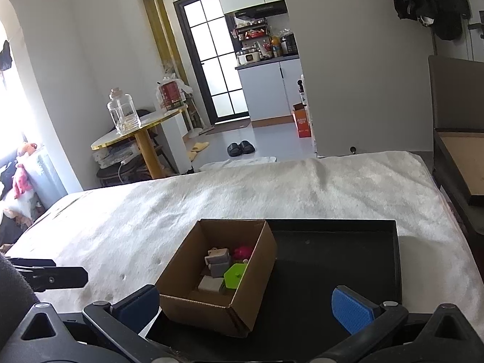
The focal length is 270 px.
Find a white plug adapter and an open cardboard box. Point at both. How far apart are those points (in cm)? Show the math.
White plug adapter: pixel (211, 284), depth ~ 47.6 cm
Open cardboard box: pixel (198, 309), depth ~ 36.6 cm
Difference across the image ~ 1.3 cm
Depth difference = 47.6 - 36.6 = 11.0 cm
Straight-line distance = sqrt(difference across the image**2 + depth difference**2) = sqrt(1.3**2 + 11.0**2) = 11.1 cm
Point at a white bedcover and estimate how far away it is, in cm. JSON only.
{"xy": [310, 190], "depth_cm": 71.1}
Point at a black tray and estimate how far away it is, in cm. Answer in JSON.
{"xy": [338, 259], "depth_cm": 47.4}
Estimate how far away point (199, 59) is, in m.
2.967
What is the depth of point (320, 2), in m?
1.122
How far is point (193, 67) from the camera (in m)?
2.997
